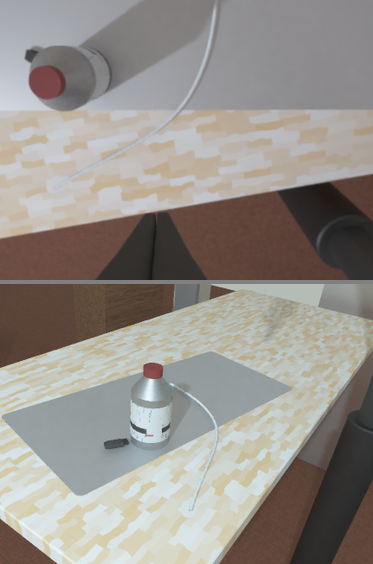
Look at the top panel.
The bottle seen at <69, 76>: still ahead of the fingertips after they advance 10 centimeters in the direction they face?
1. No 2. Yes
2. Yes
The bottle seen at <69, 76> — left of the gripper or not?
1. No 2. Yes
2. Yes
